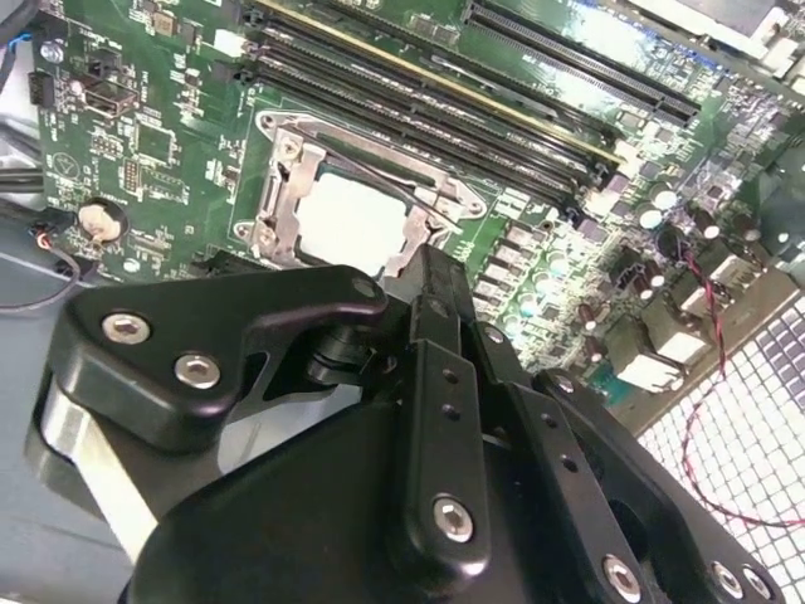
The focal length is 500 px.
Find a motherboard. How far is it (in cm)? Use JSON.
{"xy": [566, 144], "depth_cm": 19.7}
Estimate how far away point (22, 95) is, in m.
0.226
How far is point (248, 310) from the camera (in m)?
0.086
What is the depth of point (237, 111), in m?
0.205
